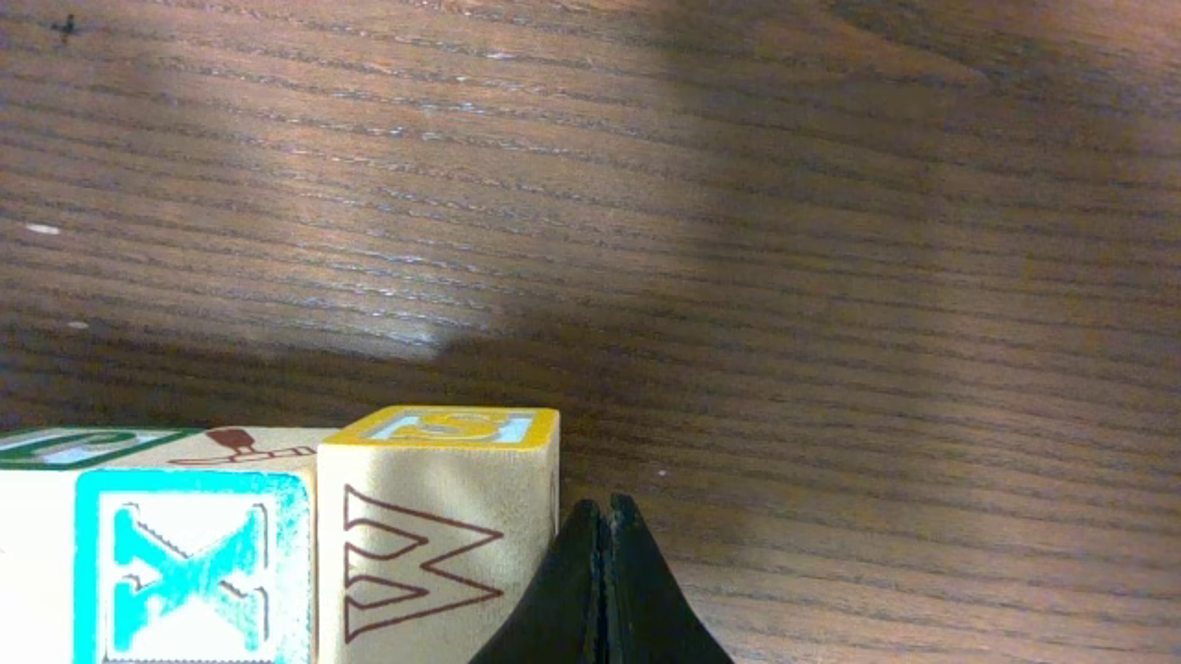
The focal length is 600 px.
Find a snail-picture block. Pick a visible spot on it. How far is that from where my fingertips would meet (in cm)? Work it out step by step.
Where the fingertips would meet: pixel (583, 549), depth ≈ 9.5 cm
Snail-picture block: pixel (436, 476), depth ≈ 7.9 cm
Forward = object depth - fingertip depth = 7.9 - 9.5 = -1.6 cm
Right of the fingertips ≈ -1.9 cm
Down from the fingertips ≈ -1.5 cm
Distance = sqrt(forward^2 + right^2 + down^2) = sqrt((-1.6)^2 + (-1.9)^2 + (-1.5)^2) = 2.9 cm
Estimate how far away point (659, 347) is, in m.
0.106
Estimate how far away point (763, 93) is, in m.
0.106
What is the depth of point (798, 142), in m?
0.106
